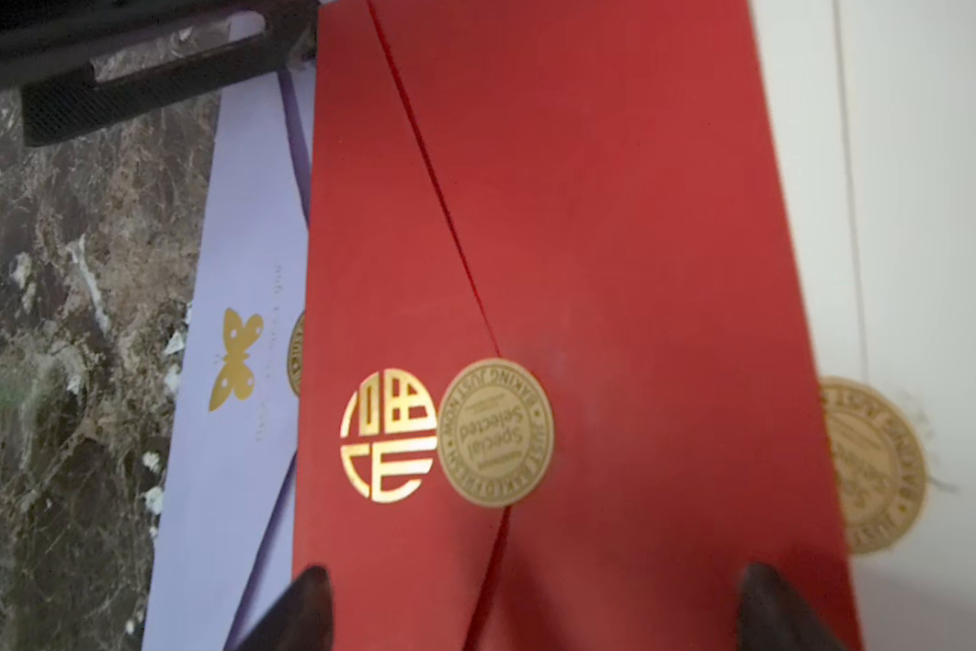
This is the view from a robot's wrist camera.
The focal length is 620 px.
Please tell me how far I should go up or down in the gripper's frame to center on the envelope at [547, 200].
Move 4cm up.

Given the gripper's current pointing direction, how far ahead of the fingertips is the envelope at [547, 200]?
Something like 5cm.

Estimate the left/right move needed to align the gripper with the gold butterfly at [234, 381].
I'd say 8cm left.

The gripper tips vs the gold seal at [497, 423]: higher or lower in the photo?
In the photo, the gripper tips appear lower than the gold seal at [497, 423].

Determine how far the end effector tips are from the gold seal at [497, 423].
The gold seal at [497, 423] is 3cm away.

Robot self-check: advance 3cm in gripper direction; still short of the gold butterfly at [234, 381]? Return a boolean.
true

